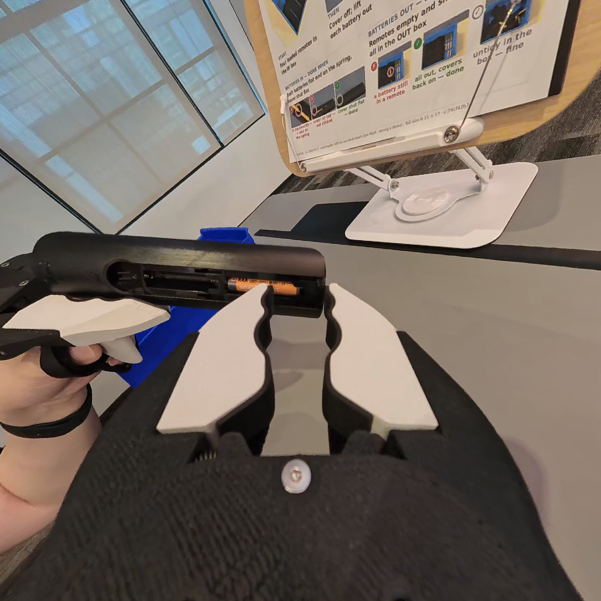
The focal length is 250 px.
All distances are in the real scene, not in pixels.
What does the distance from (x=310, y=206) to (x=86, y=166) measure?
261.2cm

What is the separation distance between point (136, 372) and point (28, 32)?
3066 mm

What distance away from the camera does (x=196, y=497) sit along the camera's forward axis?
0.155 feet

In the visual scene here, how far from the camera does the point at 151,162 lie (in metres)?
2.452

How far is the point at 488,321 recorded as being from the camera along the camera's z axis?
234 mm

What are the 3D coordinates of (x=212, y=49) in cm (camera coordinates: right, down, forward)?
(-89.1, -254.3, 255.9)

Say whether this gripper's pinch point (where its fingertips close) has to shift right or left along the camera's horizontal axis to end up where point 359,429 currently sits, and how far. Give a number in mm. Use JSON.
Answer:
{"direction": "right", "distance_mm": 17}

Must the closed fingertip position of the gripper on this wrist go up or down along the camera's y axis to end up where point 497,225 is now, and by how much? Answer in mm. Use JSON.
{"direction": "up", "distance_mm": 81}

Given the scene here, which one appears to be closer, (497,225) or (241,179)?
(497,225)

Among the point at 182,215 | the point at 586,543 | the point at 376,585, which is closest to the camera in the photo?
the point at 376,585

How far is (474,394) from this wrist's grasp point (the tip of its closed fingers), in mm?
174

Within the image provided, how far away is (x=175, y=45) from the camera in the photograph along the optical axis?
7.767 feet

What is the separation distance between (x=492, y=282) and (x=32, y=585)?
12.89 inches

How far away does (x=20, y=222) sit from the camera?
78.79 inches

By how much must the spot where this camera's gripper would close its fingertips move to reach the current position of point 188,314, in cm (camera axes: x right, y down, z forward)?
(-16.9, 2.7, 23.7)

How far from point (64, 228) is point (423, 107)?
292.2 cm

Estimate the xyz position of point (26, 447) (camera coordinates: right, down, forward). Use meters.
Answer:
(-0.282, 0.151, 0.259)

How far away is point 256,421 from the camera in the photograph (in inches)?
2.88

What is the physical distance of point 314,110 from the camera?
1.015 feet

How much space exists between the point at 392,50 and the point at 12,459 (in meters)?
0.548

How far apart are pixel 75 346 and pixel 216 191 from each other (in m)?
3.044

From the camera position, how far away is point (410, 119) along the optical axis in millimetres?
233

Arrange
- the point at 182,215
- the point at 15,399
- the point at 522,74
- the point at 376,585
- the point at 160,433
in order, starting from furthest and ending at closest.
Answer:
the point at 182,215 > the point at 15,399 > the point at 522,74 > the point at 160,433 > the point at 376,585

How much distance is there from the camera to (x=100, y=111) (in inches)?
84.89

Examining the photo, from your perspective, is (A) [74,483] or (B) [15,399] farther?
(B) [15,399]

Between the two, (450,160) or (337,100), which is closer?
(337,100)

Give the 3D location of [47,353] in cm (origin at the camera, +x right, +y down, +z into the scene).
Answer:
(-16.0, 3.4, 16.0)
